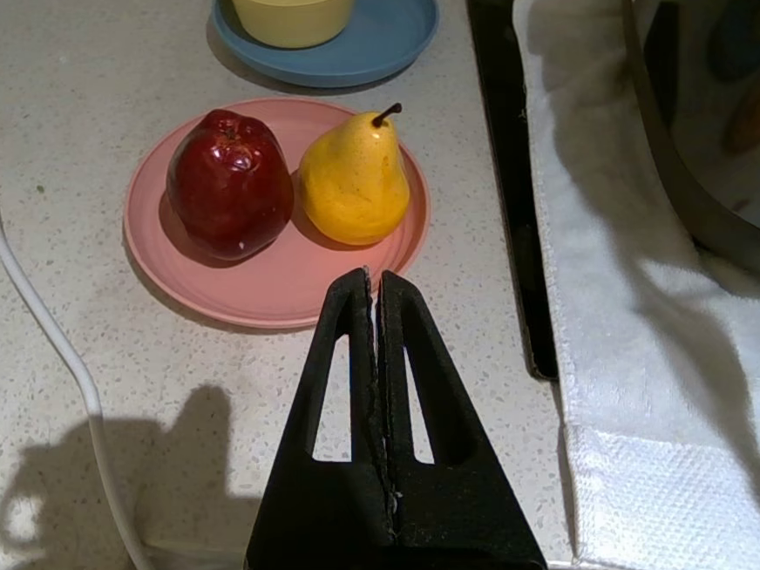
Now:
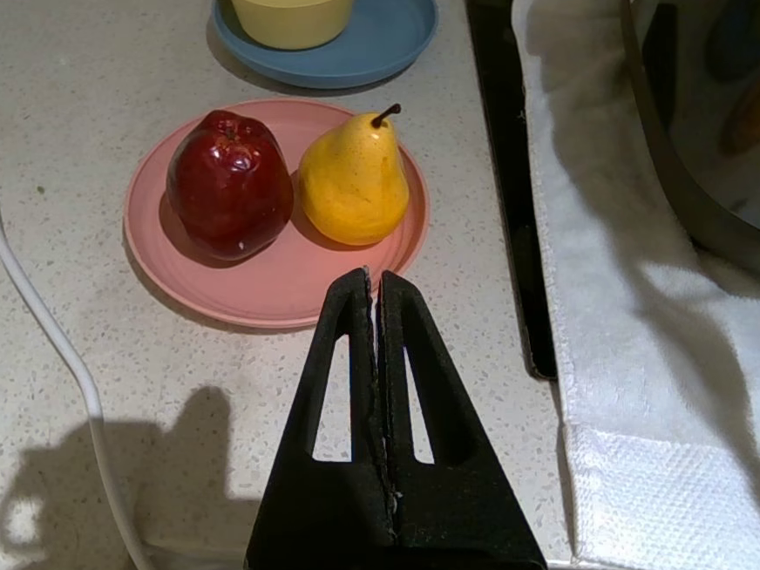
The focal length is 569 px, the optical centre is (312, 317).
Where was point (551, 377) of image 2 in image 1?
[552, 378]
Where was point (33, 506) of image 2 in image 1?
[33, 507]
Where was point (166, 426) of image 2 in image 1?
[165, 426]
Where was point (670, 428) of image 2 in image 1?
[671, 429]
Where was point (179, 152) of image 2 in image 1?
[180, 152]
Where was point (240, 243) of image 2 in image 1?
[241, 243]
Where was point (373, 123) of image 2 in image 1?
[374, 122]
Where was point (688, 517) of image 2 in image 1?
[690, 518]
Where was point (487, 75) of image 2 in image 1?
[488, 74]
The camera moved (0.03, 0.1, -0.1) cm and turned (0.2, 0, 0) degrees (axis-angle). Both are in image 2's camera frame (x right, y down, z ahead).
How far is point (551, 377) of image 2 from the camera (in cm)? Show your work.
Same point in image 1: (552, 378)
Lens distortion: small
Without the rotation = (552, 378) rotated by (-0.2, 0, 0) degrees = (552, 380)
Parallax in y = 380 - 377 = 3 px, too small to triangulate
Depth ≈ 33.5 cm
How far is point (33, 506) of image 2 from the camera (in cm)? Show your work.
Same point in image 1: (33, 507)
Lens distortion: small
Without the rotation = (33, 507) rotated by (-0.2, 0, 0) degrees = (33, 509)
Parallax in y = 509 - 506 = 3 px, too small to triangulate
Depth ≈ 29.5 cm
